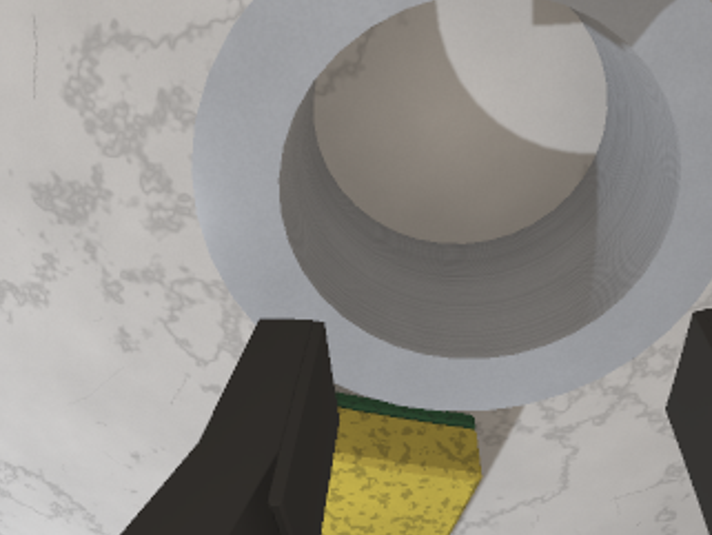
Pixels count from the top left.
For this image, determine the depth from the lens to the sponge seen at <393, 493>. Approx. 0.190 m.
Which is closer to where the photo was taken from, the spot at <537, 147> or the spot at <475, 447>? The spot at <537, 147>.
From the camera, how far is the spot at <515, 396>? Approx. 0.137 m.
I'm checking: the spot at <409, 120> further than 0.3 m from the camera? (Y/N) N.
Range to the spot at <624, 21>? Approx. 0.090 m.
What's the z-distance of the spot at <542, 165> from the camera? Approx. 0.156 m.
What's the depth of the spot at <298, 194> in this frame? Approx. 0.130 m.
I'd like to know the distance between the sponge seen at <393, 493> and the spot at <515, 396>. Approx. 0.073 m.
